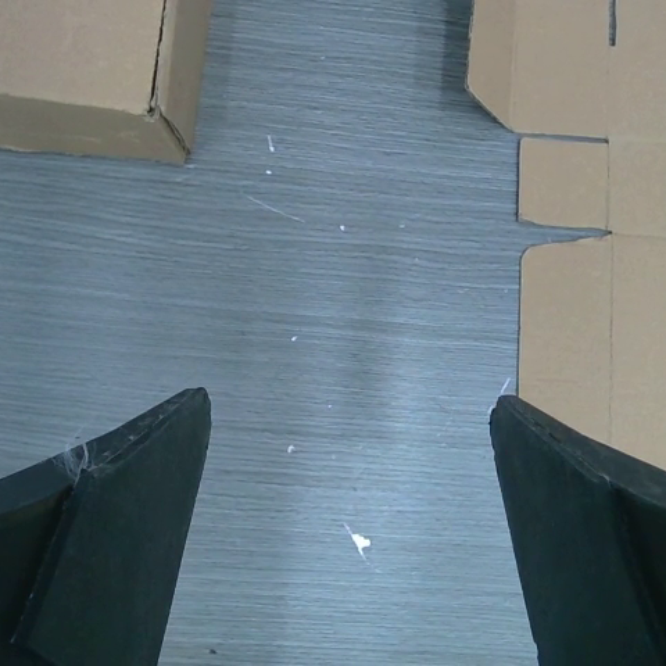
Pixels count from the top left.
Identify whether the cardboard located at (655, 107) is left or right of the gripper in the image. Format: JSON

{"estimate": "right"}

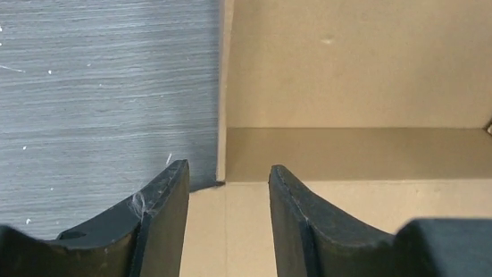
Identify whether the carton located at (368, 22) is left or right of the gripper in the image. Format: JSON

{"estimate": "right"}

